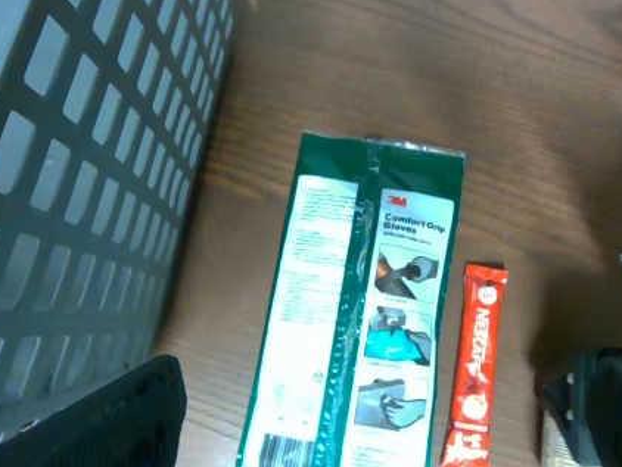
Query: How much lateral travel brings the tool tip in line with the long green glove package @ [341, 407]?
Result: That's 1.1in left.
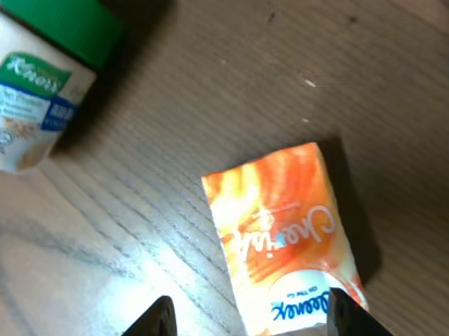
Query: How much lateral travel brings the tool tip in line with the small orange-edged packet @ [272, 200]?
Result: That's 0.4in right.
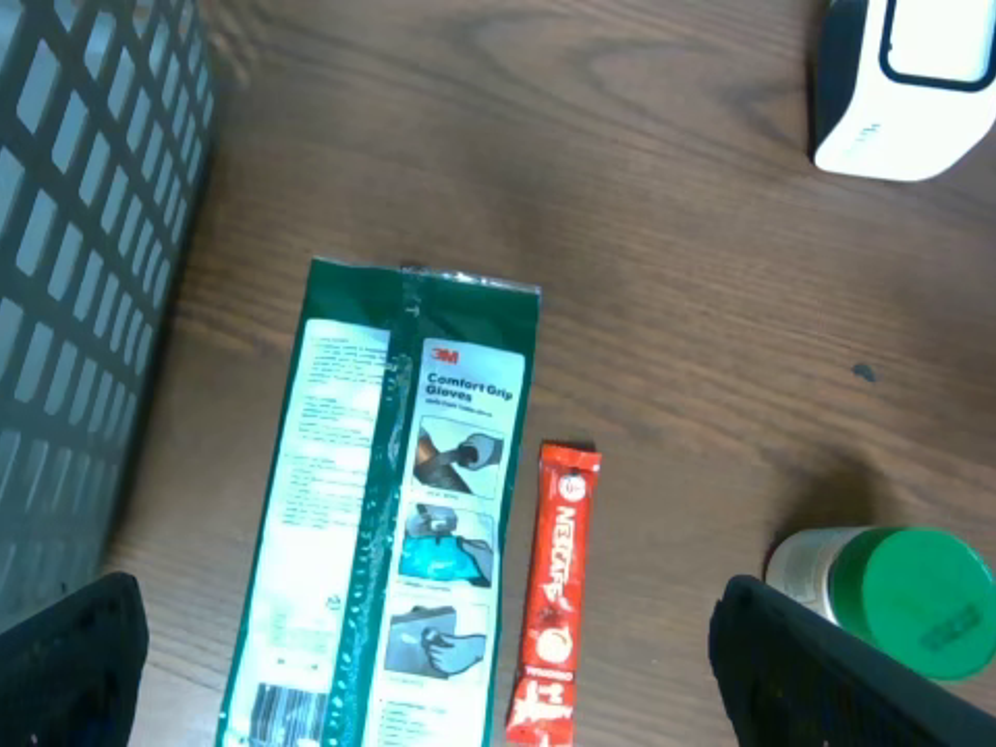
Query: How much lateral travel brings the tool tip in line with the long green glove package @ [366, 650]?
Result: That's 1.1in left.
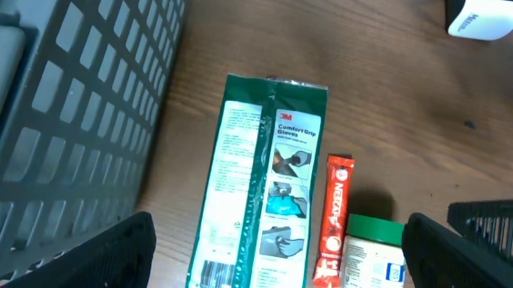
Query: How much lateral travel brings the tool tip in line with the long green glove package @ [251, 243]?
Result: That's 1.1in left.
